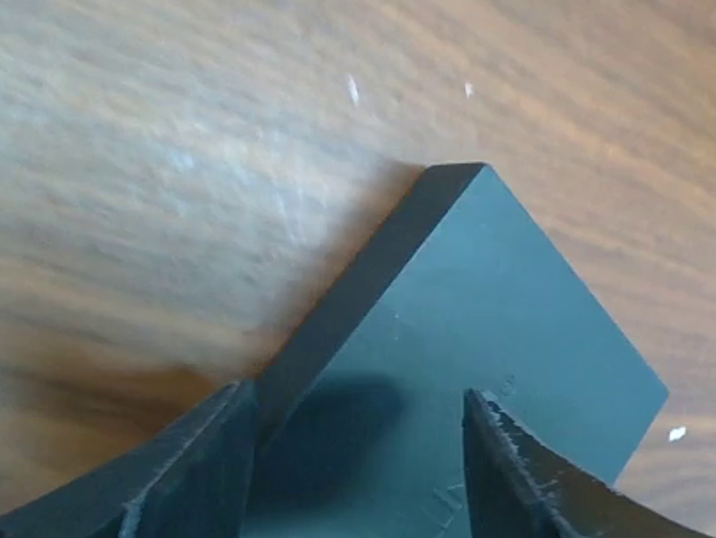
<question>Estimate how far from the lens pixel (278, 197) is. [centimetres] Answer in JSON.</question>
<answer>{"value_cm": 17.0}</answer>
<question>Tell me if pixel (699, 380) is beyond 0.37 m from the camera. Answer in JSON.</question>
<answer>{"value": false}</answer>
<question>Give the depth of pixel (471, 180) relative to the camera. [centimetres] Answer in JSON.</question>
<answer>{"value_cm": 16.6}</answer>
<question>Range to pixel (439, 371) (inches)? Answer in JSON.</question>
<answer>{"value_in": 6.5}</answer>
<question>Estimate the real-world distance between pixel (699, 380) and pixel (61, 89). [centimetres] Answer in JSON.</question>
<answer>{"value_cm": 22.8}</answer>
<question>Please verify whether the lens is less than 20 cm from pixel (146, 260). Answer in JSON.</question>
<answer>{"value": true}</answer>
